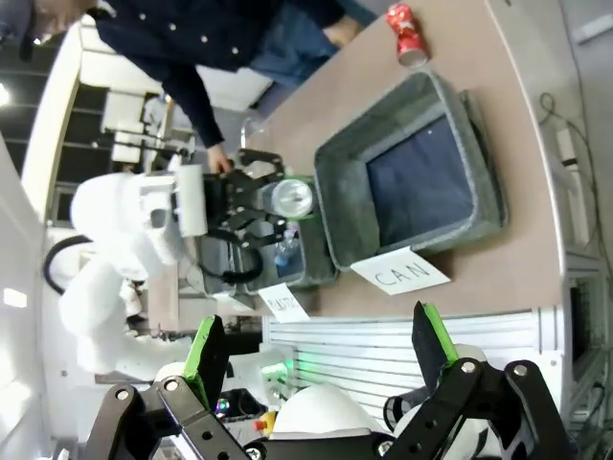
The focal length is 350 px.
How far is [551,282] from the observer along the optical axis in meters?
0.357

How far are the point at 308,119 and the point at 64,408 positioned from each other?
5.230 meters

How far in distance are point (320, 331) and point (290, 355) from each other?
0.597 ft

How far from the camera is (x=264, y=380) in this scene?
3.479 feet

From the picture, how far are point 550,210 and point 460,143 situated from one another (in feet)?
0.489

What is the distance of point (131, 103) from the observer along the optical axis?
377.6cm

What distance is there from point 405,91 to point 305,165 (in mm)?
444

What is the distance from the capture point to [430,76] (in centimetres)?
39.1

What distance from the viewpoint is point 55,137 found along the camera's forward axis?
3.514m

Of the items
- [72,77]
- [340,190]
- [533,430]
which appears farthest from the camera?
[72,77]

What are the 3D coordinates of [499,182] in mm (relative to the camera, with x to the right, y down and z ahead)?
(264, -74, 426)

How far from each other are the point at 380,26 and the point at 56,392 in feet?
17.772

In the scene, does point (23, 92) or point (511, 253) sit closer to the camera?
point (511, 253)

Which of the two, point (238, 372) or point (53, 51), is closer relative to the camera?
point (238, 372)

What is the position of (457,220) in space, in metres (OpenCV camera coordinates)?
(0.220, -0.023, 0.481)

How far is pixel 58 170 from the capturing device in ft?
12.062

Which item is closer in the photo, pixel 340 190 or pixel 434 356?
pixel 434 356

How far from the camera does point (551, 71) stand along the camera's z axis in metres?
1.005

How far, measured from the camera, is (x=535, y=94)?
1.056 meters

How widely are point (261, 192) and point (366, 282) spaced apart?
0.303 metres

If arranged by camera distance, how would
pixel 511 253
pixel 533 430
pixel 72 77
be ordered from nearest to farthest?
pixel 533 430
pixel 511 253
pixel 72 77

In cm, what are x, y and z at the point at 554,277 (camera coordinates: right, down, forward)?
(30.5, 5.1, 35.5)

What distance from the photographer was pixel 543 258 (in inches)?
14.56
